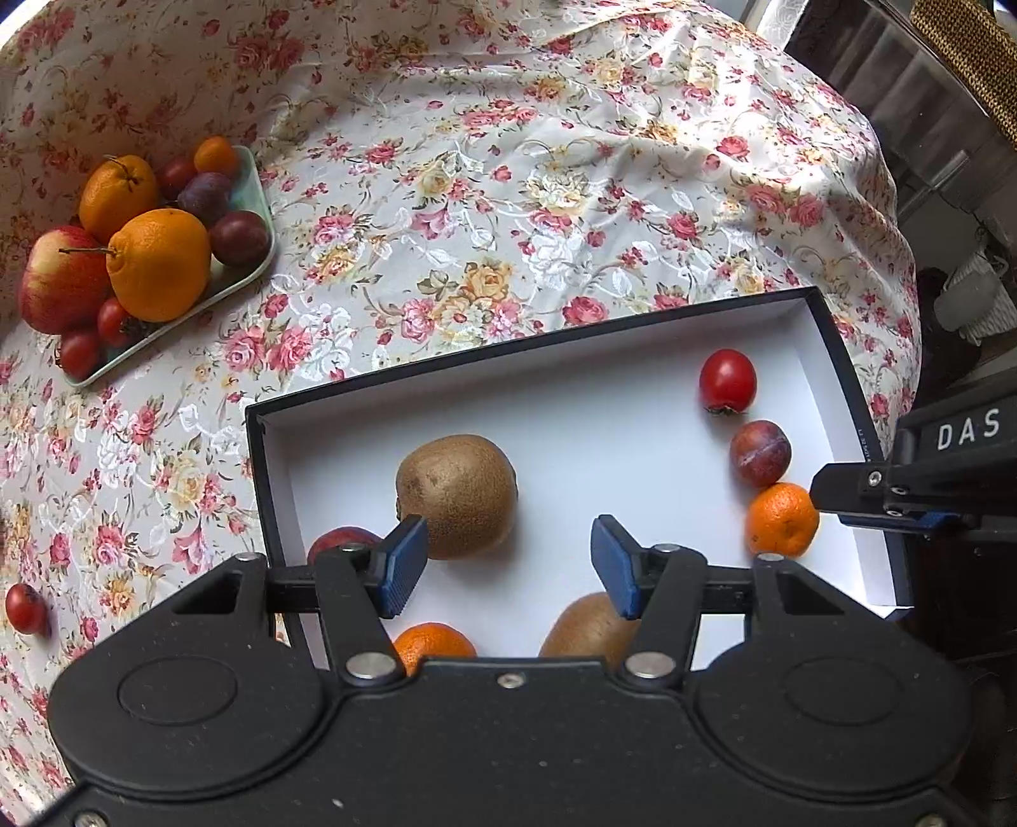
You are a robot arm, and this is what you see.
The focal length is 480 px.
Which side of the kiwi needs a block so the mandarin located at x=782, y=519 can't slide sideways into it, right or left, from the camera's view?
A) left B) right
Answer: B
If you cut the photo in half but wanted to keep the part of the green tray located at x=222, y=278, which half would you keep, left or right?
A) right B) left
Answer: B
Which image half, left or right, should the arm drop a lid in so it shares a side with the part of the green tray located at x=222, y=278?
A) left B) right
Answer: A
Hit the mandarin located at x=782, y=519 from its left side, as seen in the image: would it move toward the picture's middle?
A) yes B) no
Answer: B
